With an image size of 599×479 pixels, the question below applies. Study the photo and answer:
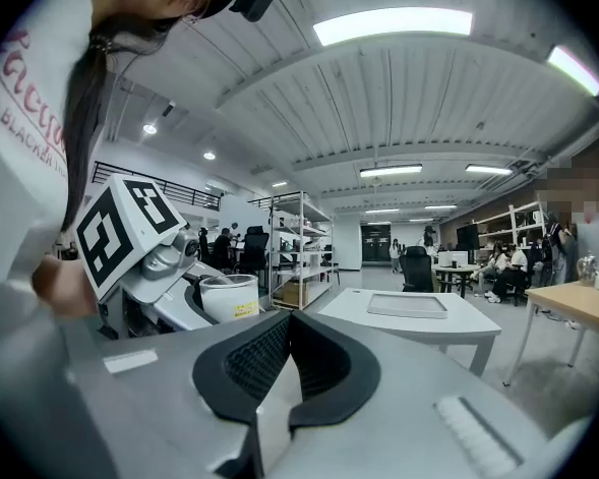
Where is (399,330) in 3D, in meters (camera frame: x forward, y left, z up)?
(0.417, -0.332, -0.300)

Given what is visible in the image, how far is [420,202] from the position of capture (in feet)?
14.563

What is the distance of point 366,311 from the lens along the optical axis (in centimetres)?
59.6

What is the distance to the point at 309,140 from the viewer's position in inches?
83.06

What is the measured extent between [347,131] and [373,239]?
449.2cm

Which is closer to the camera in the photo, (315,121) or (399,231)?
(315,121)

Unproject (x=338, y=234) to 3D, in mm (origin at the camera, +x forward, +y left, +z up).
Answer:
(5462, -1398, 185)

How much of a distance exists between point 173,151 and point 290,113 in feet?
17.862

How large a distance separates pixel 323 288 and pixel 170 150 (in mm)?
6726

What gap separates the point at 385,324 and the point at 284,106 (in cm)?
214.5

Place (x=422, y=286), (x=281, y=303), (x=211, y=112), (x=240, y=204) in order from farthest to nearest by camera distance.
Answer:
(x=240, y=204)
(x=281, y=303)
(x=422, y=286)
(x=211, y=112)

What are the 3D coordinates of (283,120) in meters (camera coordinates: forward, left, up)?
(1.676, 0.201, 1.527)

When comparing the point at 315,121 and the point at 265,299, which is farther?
the point at 265,299

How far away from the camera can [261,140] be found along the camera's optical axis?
193.5 cm

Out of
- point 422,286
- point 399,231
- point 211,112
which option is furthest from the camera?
point 399,231

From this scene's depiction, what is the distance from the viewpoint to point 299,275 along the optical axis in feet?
6.655

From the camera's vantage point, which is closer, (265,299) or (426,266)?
(426,266)

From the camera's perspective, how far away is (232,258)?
106.05 inches

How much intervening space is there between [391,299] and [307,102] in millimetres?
2017

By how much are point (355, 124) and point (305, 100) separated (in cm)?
75.0

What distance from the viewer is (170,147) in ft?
13.219

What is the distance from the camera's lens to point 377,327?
453mm

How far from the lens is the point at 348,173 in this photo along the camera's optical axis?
309.5 cm
